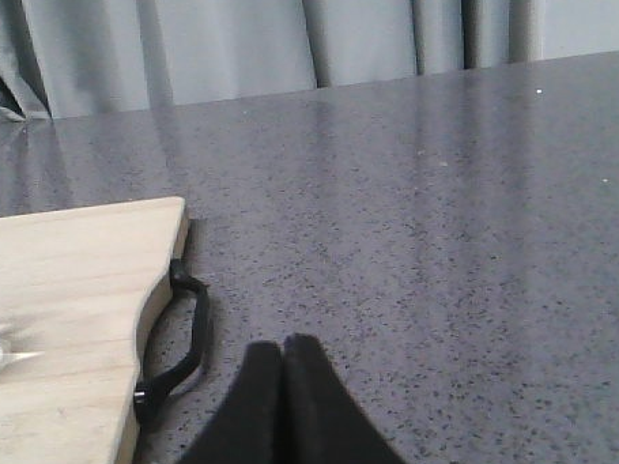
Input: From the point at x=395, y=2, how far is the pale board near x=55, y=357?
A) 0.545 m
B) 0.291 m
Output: A
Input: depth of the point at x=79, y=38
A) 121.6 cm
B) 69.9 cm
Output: B
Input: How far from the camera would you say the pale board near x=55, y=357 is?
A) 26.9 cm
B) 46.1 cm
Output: A
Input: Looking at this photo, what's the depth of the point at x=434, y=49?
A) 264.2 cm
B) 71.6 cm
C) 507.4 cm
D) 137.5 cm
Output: B
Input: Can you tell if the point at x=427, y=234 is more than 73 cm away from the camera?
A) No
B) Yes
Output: A
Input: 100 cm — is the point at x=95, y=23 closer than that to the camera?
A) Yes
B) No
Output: A
